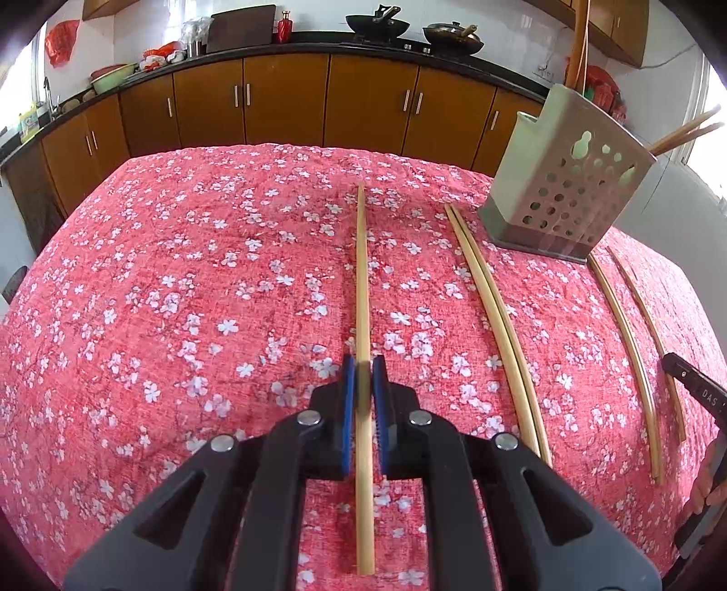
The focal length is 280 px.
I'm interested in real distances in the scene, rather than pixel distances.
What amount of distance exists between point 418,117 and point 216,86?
0.943 metres

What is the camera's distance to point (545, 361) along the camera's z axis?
5.73 inches

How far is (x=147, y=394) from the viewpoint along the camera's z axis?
0.102 metres

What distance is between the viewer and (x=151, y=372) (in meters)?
0.110

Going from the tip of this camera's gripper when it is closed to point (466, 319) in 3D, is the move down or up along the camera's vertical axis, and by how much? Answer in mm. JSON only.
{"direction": "up", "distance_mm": 21}

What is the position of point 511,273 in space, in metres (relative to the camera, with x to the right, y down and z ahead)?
(0.114, -0.018, 0.192)

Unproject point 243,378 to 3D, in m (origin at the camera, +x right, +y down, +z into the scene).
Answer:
(-0.056, 0.038, 0.119)

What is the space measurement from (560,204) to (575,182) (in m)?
0.024

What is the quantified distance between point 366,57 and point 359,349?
123.9 cm

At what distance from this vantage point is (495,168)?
1.255 meters

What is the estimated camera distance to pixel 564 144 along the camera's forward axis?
0.131 m

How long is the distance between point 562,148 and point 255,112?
51.19 inches

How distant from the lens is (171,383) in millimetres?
109

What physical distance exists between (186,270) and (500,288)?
0.212 m

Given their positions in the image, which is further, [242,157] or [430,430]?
[242,157]

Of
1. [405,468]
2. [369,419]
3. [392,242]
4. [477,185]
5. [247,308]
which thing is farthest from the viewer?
[477,185]

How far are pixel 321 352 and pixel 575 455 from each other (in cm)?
15.8

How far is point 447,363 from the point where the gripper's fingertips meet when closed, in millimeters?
45

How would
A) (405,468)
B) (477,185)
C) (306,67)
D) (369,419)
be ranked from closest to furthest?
(405,468) → (369,419) → (477,185) → (306,67)

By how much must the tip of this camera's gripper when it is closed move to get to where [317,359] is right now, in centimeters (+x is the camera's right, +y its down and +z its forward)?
(-2.1, -0.5, 0.0)

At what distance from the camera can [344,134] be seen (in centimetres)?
113.8

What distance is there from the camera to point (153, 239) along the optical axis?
0.549 ft

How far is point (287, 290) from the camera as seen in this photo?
15.5cm

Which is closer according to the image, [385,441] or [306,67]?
[385,441]

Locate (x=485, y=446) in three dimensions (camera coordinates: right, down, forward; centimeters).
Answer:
(3.3, 4.0, 6.3)

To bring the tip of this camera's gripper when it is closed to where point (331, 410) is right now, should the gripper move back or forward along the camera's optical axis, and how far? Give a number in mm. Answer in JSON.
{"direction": "back", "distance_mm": 53}

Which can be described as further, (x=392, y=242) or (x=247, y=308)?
(x=392, y=242)
